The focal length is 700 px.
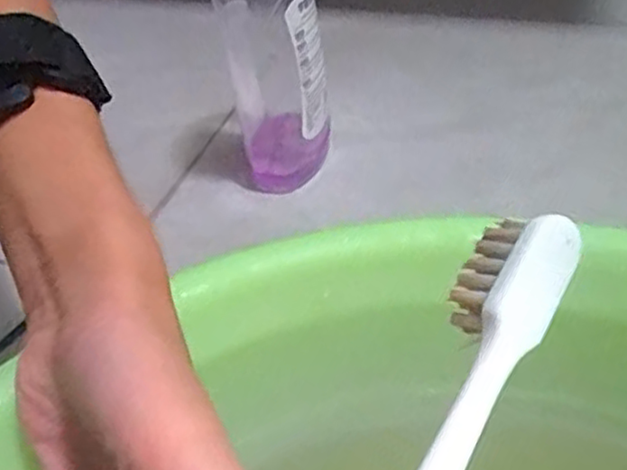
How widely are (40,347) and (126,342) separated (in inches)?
1.57

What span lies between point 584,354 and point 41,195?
184 millimetres

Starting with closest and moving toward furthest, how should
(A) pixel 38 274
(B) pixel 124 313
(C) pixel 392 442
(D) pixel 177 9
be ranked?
(B) pixel 124 313, (A) pixel 38 274, (C) pixel 392 442, (D) pixel 177 9

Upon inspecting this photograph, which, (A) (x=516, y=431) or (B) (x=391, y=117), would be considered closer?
(A) (x=516, y=431)

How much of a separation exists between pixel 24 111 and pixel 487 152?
13.96 inches

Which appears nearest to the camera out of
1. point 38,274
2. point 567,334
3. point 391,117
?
point 38,274

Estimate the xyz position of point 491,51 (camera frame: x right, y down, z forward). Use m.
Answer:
(0.153, -0.157, 0.601)

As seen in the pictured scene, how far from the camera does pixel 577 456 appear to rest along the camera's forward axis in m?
0.252

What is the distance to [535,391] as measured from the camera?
10.05 inches

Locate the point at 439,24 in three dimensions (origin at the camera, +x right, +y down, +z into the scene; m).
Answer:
(0.117, -0.192, 0.648)

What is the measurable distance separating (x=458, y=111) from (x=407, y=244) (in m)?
0.324

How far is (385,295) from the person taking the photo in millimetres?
246

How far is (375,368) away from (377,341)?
12 mm

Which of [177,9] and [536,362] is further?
[177,9]

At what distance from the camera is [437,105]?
56.0 centimetres

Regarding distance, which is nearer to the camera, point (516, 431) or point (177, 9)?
point (516, 431)

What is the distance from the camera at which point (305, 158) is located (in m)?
0.486

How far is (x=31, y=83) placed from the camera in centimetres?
22.5

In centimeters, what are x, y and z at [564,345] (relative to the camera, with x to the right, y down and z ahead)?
(9.0, 4.0, 24.3)

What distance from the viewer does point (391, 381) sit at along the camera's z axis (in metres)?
0.263

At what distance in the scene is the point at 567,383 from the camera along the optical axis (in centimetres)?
24.8

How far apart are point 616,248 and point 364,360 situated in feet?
0.320

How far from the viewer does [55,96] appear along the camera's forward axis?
22.7 centimetres
